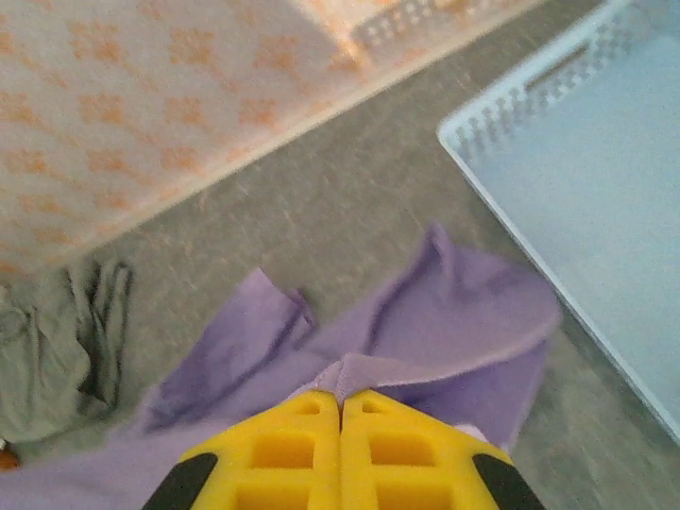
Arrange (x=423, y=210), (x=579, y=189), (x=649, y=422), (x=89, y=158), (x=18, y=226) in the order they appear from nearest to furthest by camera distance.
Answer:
(x=649, y=422) < (x=579, y=189) < (x=423, y=210) < (x=89, y=158) < (x=18, y=226)

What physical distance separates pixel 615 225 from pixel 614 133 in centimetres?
9.4

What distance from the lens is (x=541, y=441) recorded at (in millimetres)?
359

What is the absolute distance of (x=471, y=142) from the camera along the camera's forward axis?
412mm

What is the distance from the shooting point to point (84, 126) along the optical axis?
20.24 inches

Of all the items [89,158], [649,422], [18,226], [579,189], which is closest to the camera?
[649,422]

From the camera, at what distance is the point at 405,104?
511 millimetres

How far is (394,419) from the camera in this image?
7.4 centimetres

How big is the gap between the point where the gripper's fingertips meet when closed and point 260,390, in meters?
0.399

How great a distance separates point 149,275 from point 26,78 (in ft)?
0.941

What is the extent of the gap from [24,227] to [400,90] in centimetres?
61.6

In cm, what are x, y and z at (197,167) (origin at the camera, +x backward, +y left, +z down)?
(-62.7, 22.3, -12.7)

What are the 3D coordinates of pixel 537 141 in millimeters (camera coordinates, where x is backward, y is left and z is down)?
(-427, -199, -114)

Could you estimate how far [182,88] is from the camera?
50.1 centimetres

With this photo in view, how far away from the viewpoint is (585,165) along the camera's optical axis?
15.85 inches

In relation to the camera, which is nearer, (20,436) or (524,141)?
(524,141)

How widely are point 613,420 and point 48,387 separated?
69.6cm

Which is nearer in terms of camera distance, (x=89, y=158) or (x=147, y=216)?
(x=89, y=158)

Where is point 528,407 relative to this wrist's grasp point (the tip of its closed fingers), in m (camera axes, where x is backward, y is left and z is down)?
(-0.275, -0.164, 0.104)

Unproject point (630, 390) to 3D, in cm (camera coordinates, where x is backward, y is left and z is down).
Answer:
(-34.3, -23.9, 11.6)

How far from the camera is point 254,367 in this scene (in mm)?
475

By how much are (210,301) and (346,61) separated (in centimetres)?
35.8

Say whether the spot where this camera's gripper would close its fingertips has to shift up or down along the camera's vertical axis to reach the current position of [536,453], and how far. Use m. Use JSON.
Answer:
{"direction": "down", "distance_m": 0.140}

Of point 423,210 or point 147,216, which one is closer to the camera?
point 423,210

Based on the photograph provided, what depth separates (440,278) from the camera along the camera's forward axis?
42.6 centimetres

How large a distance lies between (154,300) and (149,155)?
0.677 ft

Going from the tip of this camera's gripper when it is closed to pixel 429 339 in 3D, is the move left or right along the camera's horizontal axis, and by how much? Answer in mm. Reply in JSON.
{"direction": "right", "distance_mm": 84}
